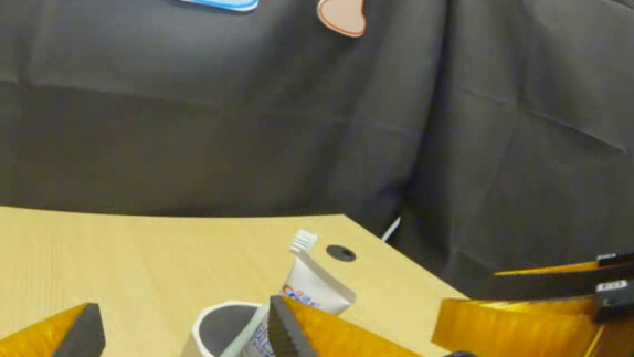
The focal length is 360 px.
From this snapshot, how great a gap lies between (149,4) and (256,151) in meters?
0.39

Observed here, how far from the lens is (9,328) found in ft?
0.70

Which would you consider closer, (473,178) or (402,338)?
(402,338)

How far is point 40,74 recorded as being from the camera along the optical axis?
16.68 inches

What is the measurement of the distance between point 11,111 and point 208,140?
0.37 m

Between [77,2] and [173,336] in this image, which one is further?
[77,2]

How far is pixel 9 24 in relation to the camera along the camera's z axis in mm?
359

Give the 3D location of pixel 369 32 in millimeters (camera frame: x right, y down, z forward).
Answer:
(148, -376, 773)

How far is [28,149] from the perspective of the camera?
0.45 meters

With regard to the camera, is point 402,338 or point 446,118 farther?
point 446,118

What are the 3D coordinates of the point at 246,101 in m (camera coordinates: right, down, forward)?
(-0.131, -0.169, 0.656)

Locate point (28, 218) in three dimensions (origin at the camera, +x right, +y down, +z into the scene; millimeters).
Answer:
(-425, 84, 402)

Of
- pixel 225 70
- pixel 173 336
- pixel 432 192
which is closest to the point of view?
pixel 173 336

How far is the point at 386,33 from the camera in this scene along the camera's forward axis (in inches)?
31.66

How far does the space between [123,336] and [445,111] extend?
0.94 meters

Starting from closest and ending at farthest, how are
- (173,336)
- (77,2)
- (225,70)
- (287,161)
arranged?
(173,336) → (77,2) → (225,70) → (287,161)

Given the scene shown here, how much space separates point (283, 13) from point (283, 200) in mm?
453

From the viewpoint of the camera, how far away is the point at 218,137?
2.132 ft

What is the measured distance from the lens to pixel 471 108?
0.88 meters

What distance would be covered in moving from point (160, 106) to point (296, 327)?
0.56 metres

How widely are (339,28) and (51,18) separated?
57.7 cm

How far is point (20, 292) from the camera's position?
264 mm

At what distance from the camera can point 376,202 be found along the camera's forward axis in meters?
0.98
